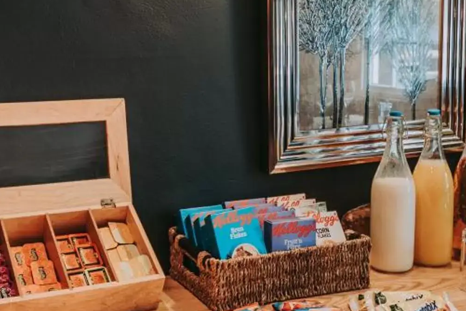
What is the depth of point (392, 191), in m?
1.703
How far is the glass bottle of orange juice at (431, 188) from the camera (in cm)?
176.4
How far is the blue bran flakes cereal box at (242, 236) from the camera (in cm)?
156.4
